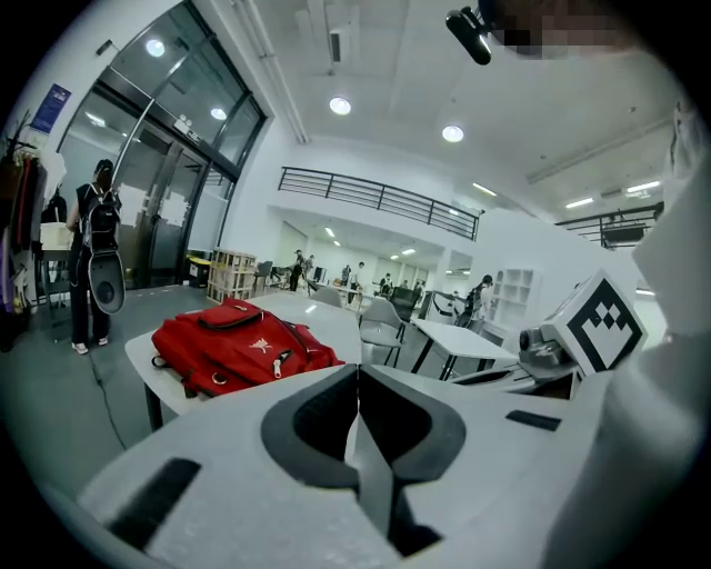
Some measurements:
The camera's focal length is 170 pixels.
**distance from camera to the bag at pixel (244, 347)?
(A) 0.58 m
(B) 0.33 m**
B

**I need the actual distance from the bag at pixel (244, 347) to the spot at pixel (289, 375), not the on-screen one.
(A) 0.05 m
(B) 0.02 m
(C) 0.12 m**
C

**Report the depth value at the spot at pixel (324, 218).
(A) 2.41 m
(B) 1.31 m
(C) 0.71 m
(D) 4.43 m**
D

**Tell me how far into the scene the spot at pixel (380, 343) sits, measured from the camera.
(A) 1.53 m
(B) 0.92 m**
A

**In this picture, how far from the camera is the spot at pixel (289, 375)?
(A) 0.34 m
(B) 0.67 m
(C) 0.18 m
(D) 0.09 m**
A

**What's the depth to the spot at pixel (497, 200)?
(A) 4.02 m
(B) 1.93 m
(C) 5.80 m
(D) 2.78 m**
A

